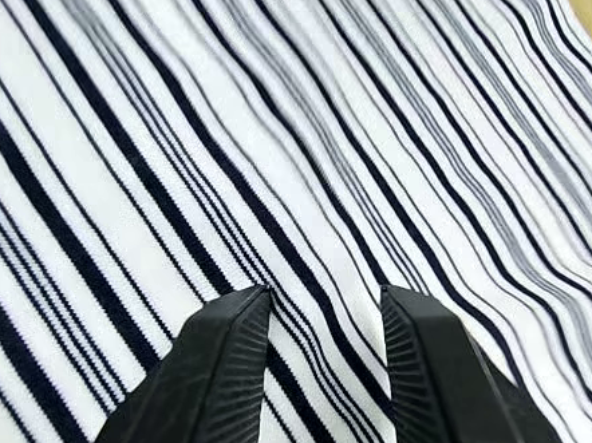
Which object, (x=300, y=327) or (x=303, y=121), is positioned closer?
(x=300, y=327)

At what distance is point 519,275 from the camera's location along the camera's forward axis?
0.428ft

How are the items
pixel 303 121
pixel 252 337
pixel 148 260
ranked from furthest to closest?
1. pixel 303 121
2. pixel 148 260
3. pixel 252 337

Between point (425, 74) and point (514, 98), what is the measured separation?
0.038 metres

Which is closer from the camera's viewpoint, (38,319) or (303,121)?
(38,319)

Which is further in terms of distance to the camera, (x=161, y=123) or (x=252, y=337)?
(x=161, y=123)

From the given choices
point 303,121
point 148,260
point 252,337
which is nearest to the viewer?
point 252,337

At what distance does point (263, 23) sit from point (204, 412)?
0.129 meters

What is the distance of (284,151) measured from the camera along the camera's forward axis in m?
0.132

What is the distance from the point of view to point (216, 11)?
0.473 ft

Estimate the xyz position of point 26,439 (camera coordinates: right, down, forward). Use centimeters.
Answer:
(-6.0, 4.9, 9.0)

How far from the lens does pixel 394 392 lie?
0.290 ft

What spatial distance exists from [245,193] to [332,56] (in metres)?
0.060

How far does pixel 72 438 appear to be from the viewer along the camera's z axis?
9.2 cm

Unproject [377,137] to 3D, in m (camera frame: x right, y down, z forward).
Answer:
(0.028, -0.028, 0.140)

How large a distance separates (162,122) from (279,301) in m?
0.062

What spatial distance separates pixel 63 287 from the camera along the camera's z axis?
0.104 m

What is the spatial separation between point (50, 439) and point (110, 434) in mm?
50

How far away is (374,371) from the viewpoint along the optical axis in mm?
112

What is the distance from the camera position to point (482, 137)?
14.9 cm

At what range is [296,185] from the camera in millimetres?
129

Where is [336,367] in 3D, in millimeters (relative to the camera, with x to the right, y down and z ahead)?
(11, 41, 110)

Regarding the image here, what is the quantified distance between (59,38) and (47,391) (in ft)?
0.317
